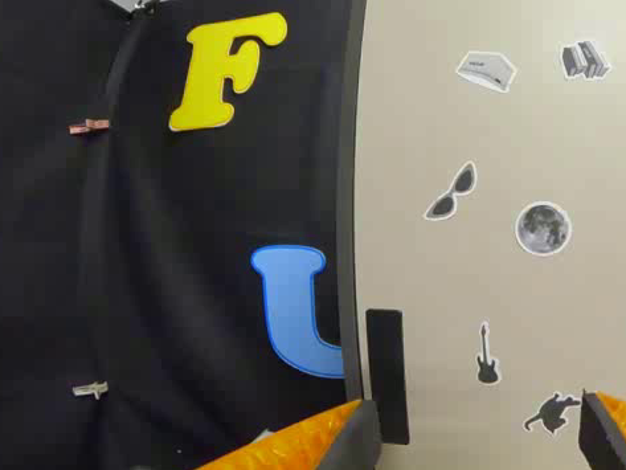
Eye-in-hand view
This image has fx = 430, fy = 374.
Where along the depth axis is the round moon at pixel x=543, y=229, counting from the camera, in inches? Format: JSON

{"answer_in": 11.9}

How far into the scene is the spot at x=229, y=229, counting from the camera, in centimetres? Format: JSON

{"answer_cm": 92.6}

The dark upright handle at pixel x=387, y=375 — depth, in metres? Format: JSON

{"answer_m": 0.359}

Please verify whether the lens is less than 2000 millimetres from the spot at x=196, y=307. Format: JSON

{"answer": true}

